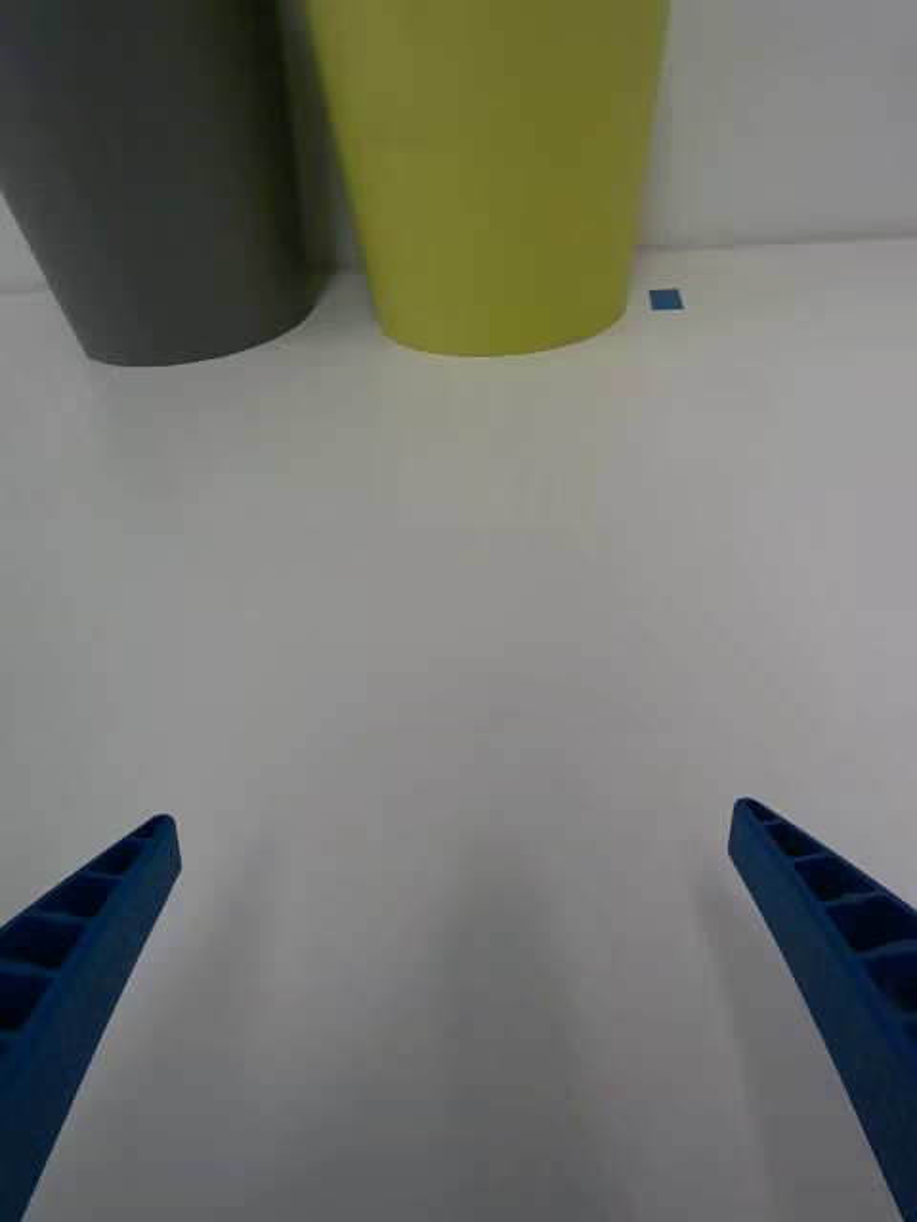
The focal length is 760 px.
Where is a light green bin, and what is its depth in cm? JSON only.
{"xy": [497, 170], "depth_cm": 35.6}
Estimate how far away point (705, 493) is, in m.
0.30
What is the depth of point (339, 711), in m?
0.23
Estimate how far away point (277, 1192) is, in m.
0.14
